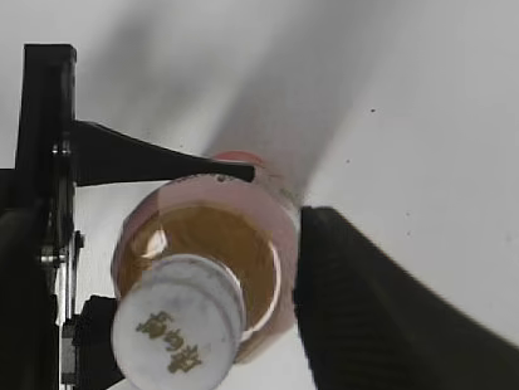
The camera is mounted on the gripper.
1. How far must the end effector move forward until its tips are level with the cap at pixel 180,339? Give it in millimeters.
Looking down the gripper's axis, the fingertips are behind the cap at pixel 180,339 by 15mm.
